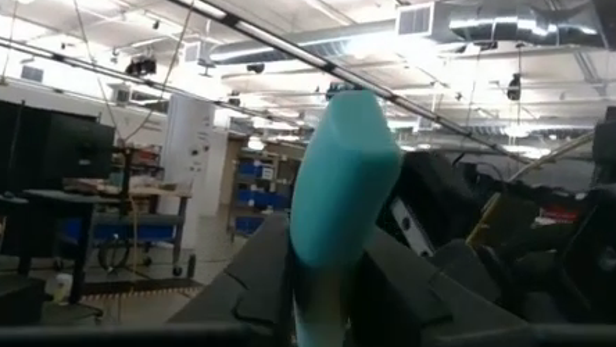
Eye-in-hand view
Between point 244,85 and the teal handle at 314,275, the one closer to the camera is the teal handle at 314,275.
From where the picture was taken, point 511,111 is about 17.1ft away.
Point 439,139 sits 17.9ft from the camera.
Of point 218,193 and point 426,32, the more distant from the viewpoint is point 218,193.
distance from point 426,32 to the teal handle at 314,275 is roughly 13.4ft
